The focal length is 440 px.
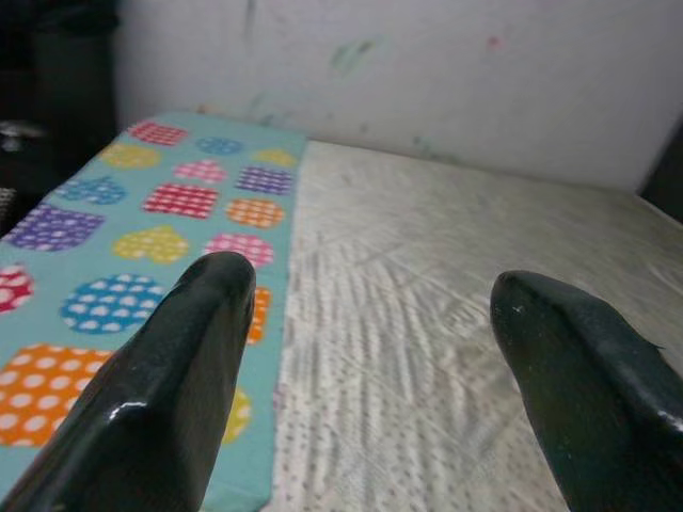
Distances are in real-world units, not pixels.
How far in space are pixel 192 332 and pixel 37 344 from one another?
1.922ft

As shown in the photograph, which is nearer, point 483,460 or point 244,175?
point 483,460

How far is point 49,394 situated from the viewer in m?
0.473

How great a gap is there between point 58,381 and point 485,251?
795 mm

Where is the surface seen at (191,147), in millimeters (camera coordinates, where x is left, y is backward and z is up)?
(394, -1090, 276)

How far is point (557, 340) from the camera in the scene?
76 mm

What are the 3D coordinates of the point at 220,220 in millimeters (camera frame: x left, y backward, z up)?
(248, -844, 72)

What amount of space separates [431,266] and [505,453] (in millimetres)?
401

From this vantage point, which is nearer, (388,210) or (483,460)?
(483,460)

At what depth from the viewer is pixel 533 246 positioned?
102.3cm

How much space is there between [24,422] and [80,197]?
19.47 inches

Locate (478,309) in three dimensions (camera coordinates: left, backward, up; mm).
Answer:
(-229, -764, -92)

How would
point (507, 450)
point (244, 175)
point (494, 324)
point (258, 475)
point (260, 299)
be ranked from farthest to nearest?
1. point (244, 175)
2. point (260, 299)
3. point (507, 450)
4. point (258, 475)
5. point (494, 324)

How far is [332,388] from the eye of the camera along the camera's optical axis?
55.5 cm

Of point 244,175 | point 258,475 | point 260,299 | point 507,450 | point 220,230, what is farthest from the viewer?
point 244,175

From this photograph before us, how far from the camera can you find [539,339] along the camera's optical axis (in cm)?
8.3

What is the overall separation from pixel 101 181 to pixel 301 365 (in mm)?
602

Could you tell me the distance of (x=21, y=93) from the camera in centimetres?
94.5

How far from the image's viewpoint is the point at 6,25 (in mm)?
861

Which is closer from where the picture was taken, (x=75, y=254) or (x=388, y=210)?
(x=75, y=254)

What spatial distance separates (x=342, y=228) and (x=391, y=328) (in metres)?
0.301

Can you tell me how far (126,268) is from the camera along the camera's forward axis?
678mm

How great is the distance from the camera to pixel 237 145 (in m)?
1.169
